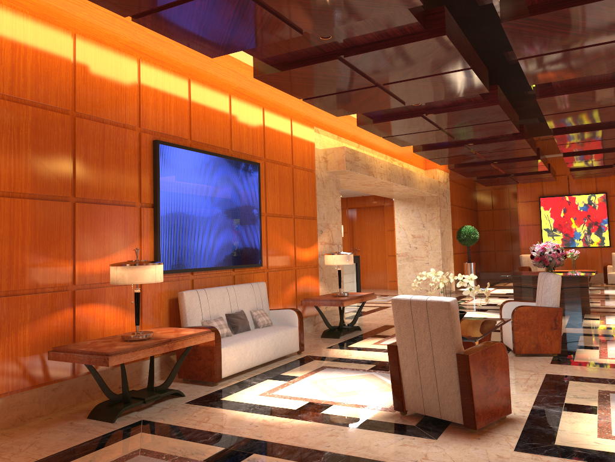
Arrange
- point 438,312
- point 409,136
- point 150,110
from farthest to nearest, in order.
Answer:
point 409,136 → point 150,110 → point 438,312

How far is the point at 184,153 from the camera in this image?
20.2ft

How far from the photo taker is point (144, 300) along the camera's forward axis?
554 cm

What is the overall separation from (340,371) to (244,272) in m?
2.01

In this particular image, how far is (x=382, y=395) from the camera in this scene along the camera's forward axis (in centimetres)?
485

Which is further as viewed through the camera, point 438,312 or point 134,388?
point 134,388

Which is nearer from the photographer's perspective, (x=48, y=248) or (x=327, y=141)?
(x=48, y=248)

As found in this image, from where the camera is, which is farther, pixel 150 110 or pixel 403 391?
pixel 150 110

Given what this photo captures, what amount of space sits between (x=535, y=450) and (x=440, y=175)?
12.2 meters

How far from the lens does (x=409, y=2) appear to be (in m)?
4.25

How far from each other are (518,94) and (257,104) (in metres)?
5.35

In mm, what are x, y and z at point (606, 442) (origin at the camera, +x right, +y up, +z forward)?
(1997, -1550, 3551)

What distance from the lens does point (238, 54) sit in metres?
7.41

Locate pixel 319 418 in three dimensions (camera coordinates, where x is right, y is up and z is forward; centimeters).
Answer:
(10, -166, 423)

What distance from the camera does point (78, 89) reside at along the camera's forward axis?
499 centimetres

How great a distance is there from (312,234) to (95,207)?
4.36m

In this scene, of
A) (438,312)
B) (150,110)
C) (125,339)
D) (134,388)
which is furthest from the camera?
(150,110)

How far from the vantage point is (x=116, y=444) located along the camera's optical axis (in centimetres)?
381

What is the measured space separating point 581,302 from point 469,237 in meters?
6.57

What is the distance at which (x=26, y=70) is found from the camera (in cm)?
455

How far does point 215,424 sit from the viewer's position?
4.18 meters

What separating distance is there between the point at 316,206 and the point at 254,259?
211cm

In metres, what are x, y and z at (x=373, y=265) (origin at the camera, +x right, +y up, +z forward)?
(2.17, -1.83, 17.43)
